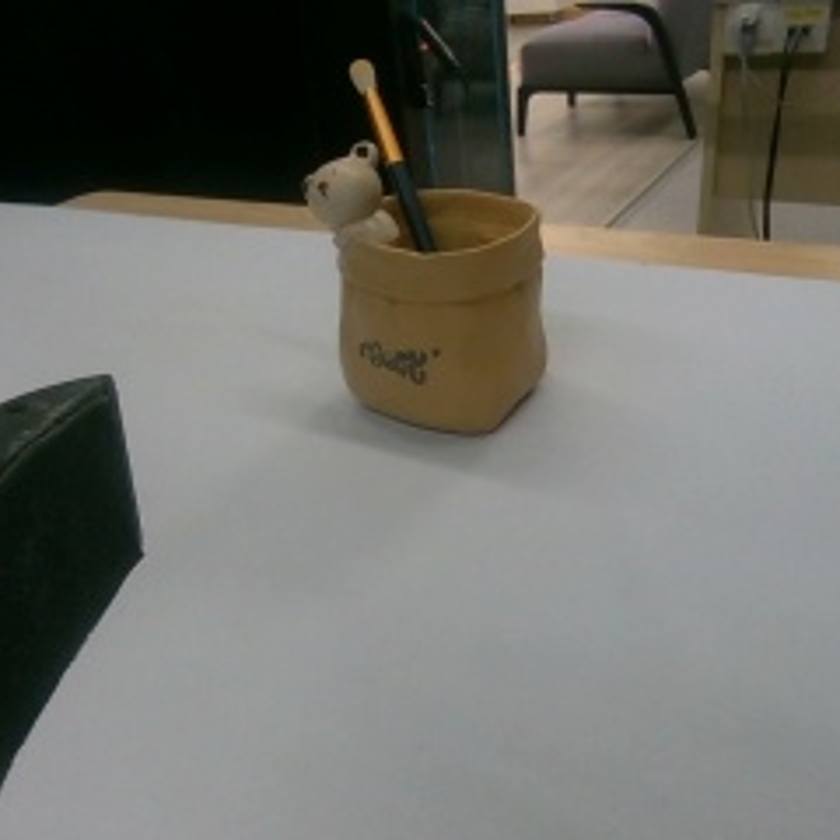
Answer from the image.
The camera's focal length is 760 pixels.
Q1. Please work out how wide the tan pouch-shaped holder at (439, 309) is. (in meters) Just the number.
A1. 0.076

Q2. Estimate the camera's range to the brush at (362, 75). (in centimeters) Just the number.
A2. 31.4

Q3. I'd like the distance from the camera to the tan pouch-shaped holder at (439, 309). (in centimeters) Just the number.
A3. 27.2

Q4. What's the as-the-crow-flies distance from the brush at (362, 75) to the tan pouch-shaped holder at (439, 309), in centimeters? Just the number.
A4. 11.7

